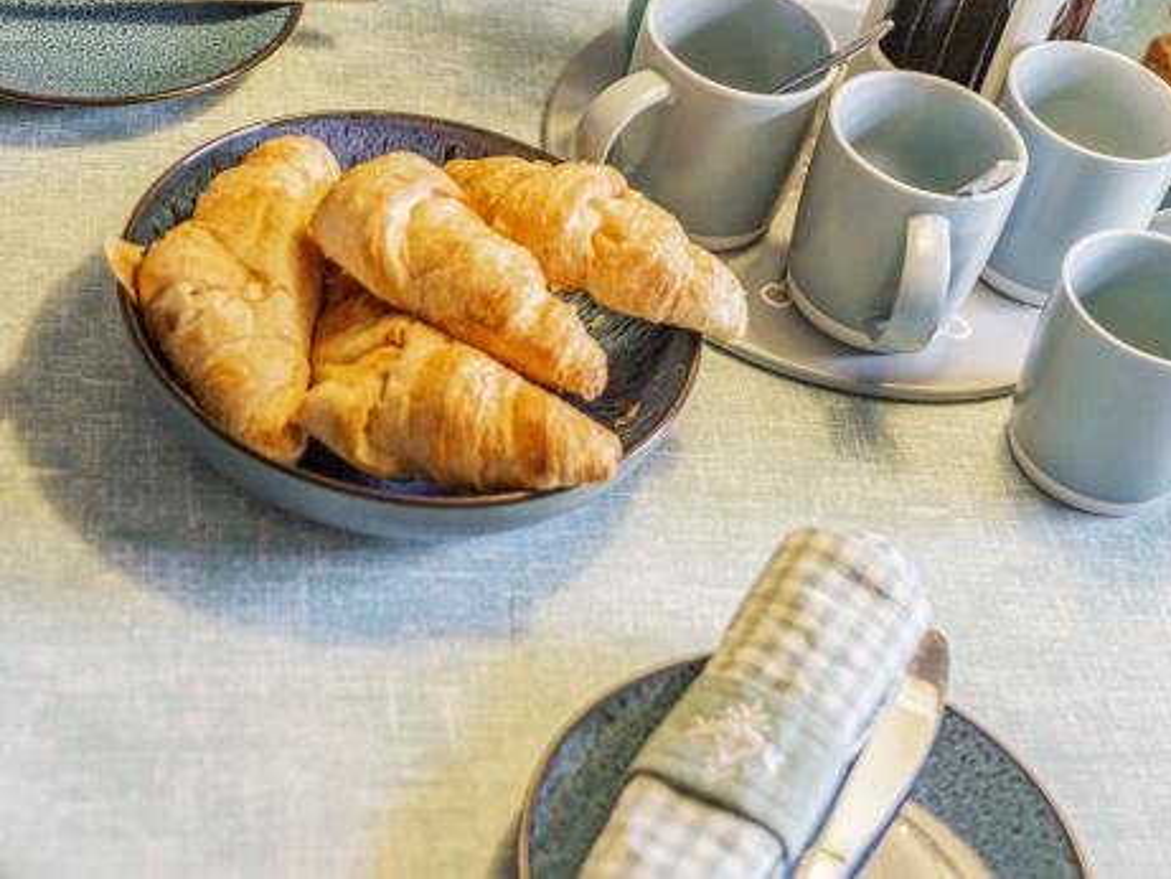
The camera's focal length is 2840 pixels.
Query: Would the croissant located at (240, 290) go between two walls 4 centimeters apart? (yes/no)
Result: No.
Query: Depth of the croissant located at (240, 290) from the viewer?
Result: Roughly 100.0 centimeters.
